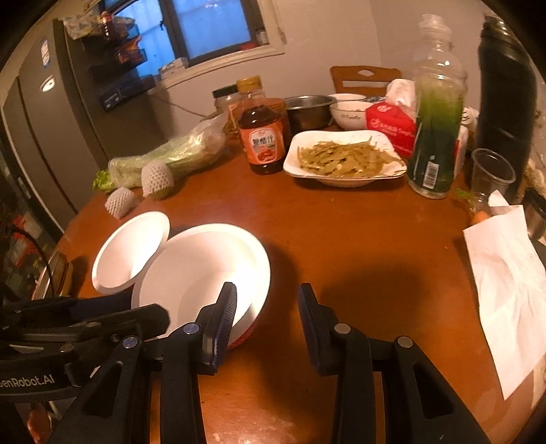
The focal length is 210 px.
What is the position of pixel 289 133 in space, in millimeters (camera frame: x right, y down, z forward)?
(35, -174, 335)

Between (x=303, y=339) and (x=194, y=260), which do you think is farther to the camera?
(x=194, y=260)

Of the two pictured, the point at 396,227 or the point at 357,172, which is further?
the point at 357,172

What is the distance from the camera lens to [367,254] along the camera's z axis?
182 mm

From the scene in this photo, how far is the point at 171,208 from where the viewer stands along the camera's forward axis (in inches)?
12.35

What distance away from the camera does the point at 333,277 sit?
0.175 m

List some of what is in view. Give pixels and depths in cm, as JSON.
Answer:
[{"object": "wooden table", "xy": [341, 232], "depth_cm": 20.7}]

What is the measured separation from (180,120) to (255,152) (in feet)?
4.143

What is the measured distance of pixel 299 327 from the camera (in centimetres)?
15.0

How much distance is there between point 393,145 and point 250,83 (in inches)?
9.46

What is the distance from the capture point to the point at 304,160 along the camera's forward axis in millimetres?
291

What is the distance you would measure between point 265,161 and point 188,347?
0.277m

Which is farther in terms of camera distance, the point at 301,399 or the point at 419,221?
the point at 419,221

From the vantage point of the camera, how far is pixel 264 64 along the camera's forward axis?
96.1cm

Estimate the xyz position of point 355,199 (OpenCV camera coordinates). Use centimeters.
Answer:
(10.4, -4.1, 23.8)

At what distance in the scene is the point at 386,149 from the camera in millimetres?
265

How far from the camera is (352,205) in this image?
23.1 centimetres

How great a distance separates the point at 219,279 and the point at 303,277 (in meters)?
0.073
